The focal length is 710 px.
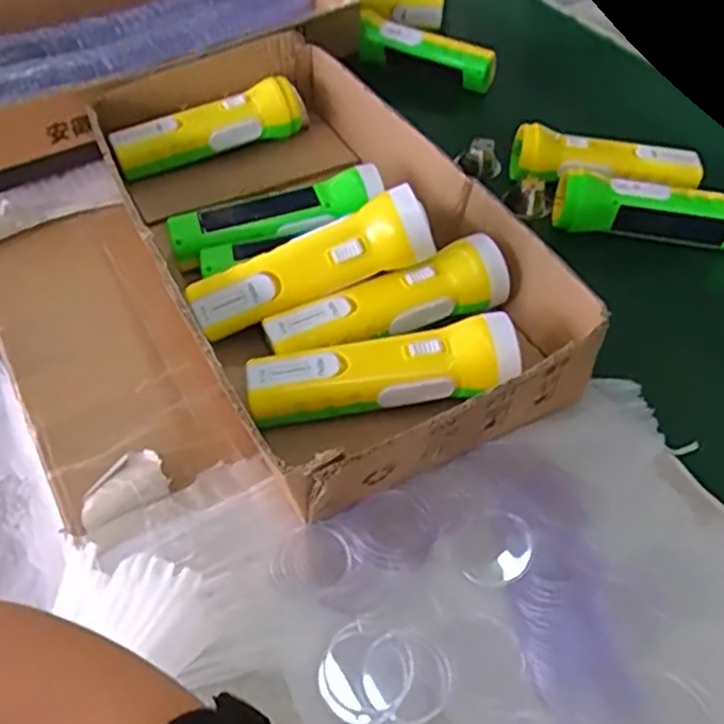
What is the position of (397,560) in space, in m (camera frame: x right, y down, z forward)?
(0.020, 0.109, 0.389)

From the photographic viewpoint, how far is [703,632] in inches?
14.44

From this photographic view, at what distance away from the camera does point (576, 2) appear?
2.864 feet

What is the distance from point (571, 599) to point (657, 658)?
0.158 feet

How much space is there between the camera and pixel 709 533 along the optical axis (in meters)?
0.408

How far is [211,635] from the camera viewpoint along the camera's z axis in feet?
1.166

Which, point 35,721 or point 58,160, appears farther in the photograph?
point 58,160

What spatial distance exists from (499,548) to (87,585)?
0.224 m

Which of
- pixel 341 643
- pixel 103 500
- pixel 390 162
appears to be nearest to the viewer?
pixel 341 643

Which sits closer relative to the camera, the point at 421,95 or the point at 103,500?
the point at 103,500

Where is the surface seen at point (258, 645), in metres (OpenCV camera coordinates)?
(-0.052, 0.143, 0.358)

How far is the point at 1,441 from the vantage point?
932 millimetres

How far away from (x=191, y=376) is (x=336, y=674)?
220mm

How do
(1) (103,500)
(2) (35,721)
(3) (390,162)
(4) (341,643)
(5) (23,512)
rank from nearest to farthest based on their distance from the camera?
1. (2) (35,721)
2. (4) (341,643)
3. (1) (103,500)
4. (3) (390,162)
5. (5) (23,512)

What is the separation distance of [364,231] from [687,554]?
269 millimetres

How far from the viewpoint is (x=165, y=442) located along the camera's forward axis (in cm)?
44.2

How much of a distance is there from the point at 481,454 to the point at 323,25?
0.451 metres

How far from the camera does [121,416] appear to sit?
455 millimetres

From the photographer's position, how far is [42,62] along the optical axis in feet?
2.078

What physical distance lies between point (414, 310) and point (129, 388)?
7.68 inches

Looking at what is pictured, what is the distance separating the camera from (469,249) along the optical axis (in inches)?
18.96

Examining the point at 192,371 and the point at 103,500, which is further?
the point at 192,371

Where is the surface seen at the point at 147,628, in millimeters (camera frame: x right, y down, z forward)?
(-107, 133, 353)
